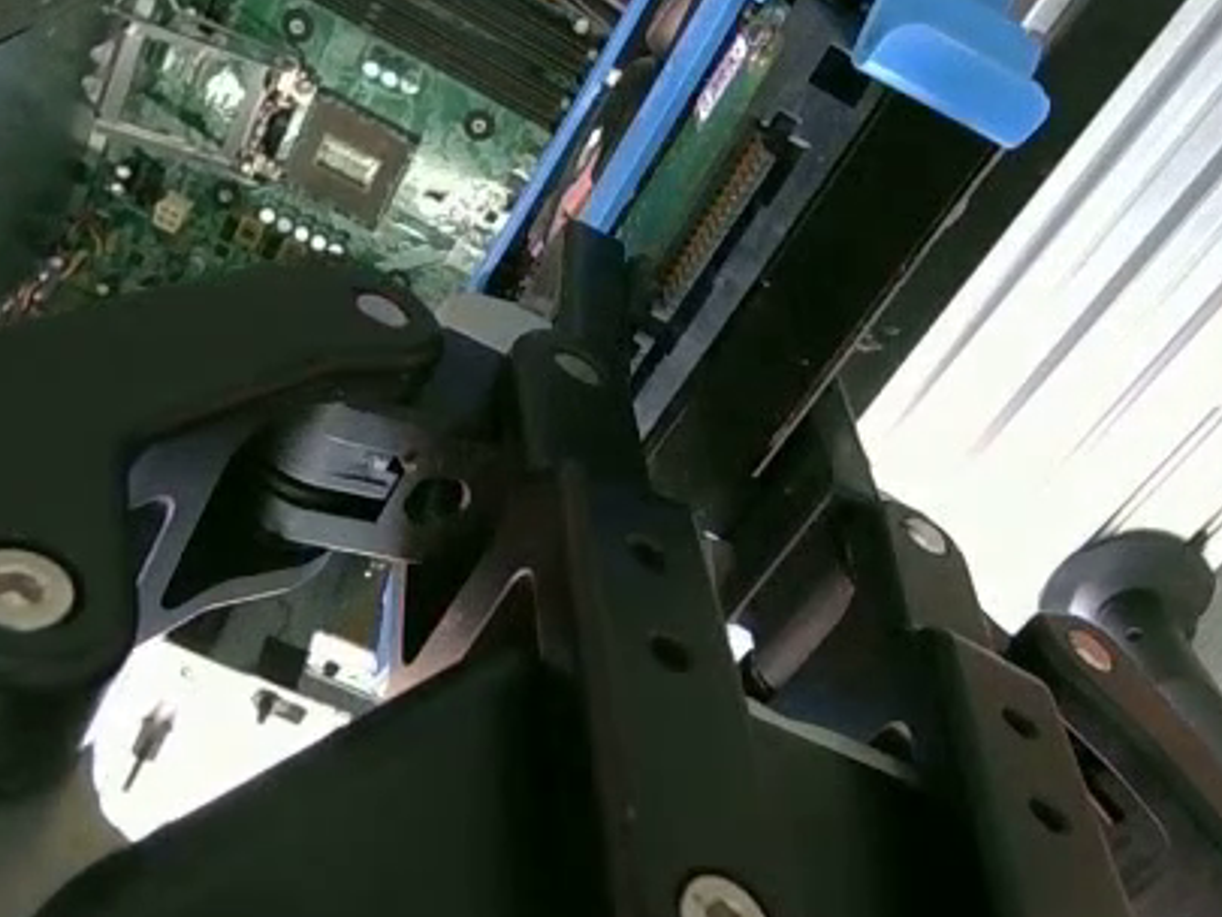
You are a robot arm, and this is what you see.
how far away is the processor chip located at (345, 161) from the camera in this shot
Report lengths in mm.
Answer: I'd estimate 460 mm.
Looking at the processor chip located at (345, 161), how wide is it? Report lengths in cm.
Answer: Somewhere near 4.1 cm.
